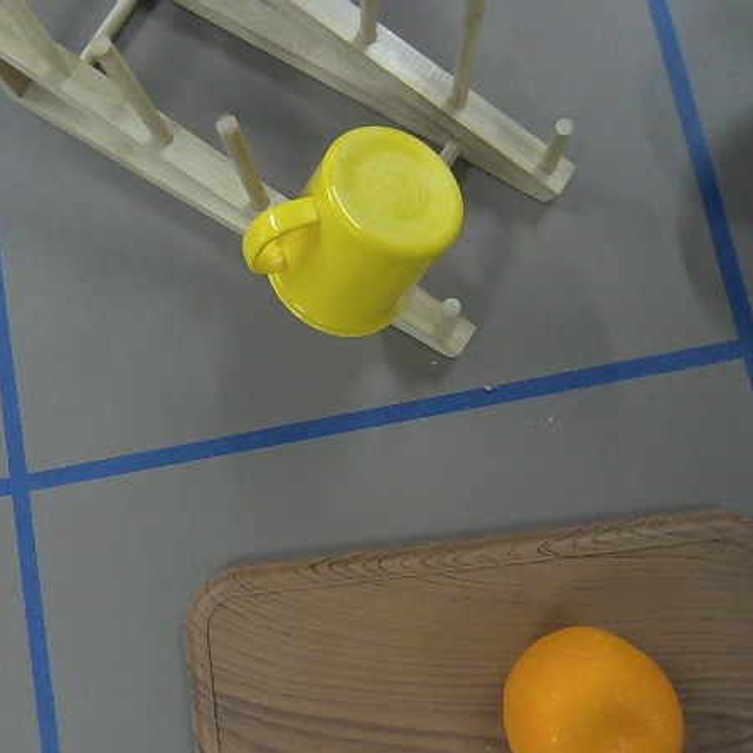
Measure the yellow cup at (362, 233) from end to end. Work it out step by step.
Physical span ≈ 9.6 cm
Endpoints: (286, 308), (439, 158)
Span in the image = sqrt((439 - 286)^2 + (308 - 158)^2) = 214 px
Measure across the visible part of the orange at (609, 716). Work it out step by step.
Physical span ≈ 7.6 cm
Endpoints: (502, 716), (684, 716)
Span in the image = 684 - 502 = 182 px
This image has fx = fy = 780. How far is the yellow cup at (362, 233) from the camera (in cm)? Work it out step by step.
Distance = focal length * physical span / span in the image = 780 * 9.6 / 214 = 35.0 cm
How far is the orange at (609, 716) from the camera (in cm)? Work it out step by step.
Distance = focal length * physical span / span in the image = 780 * 7.6 / 182 = 32.6 cm
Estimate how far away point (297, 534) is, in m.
0.421
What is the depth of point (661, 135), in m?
0.427
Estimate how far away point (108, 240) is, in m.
0.455
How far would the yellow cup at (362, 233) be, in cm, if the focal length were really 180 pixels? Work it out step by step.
Distance = focal length * physical span / span in the image = 180 * 9.6 / 214 = 8.1 cm
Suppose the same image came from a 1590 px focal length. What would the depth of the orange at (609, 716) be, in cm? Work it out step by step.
Distance = focal length * physical span / span in the image = 1590 * 7.6 / 182 = 66.4 cm
